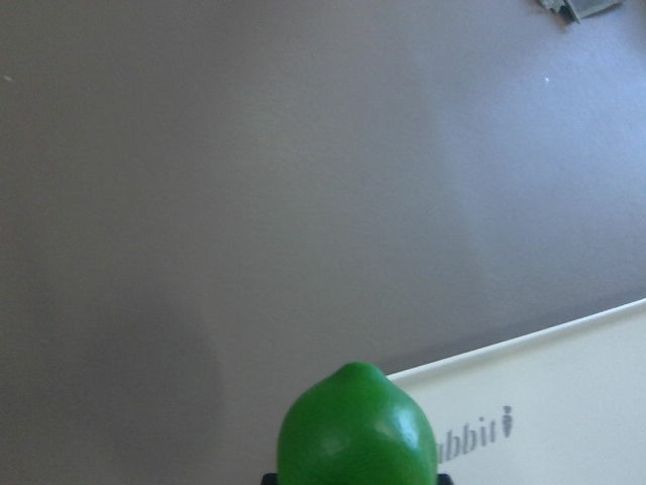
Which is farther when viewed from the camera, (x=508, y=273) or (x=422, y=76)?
(x=422, y=76)

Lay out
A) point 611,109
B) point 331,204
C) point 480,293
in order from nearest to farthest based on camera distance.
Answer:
point 331,204
point 480,293
point 611,109

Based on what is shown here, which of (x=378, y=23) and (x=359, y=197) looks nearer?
(x=359, y=197)

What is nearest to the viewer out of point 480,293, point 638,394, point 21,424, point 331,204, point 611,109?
point 21,424

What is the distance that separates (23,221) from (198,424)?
124mm

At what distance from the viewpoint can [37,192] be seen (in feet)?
0.728

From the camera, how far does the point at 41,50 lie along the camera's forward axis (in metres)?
0.242

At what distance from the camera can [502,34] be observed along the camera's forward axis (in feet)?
1.232

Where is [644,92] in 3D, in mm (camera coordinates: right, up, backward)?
(292, 139, -425)

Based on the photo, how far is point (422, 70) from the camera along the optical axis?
33.4 centimetres

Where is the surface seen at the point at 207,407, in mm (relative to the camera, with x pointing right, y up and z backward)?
(-55, -77, -222)

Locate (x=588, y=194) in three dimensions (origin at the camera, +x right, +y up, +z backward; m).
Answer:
(0.203, 0.039, -0.359)

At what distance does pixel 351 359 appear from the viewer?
254 millimetres

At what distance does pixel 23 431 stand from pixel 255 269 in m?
0.123

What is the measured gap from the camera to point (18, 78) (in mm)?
234

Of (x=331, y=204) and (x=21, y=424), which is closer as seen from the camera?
(x=21, y=424)

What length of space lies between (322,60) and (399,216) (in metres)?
0.114

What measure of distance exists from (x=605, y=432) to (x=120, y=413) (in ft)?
0.950

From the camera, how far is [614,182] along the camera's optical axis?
37.4 cm

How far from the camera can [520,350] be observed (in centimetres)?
29.3

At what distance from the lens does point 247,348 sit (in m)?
0.236

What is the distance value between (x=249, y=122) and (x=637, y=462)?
0.327 m

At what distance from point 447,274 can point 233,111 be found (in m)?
0.162
